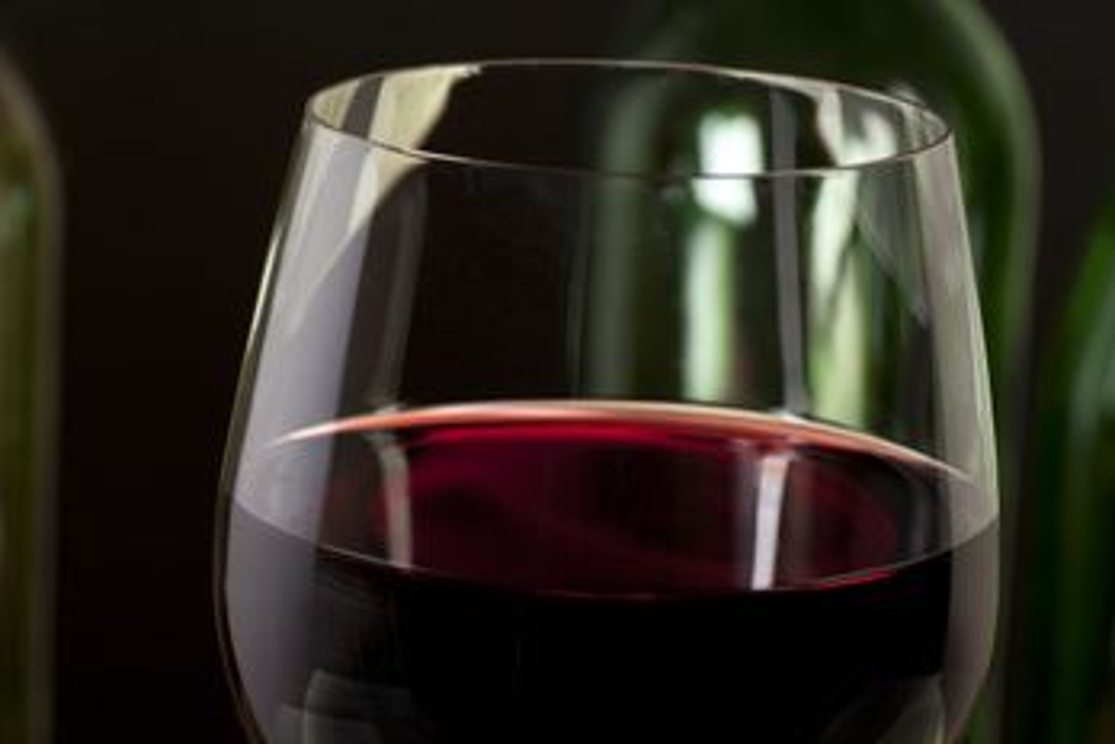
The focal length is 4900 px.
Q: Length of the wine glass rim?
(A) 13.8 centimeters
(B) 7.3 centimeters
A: (B)
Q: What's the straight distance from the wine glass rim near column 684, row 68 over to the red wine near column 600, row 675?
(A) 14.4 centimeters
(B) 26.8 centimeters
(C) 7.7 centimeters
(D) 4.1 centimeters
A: (C)
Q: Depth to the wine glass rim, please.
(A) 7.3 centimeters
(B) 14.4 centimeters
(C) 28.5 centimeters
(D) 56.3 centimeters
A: (D)
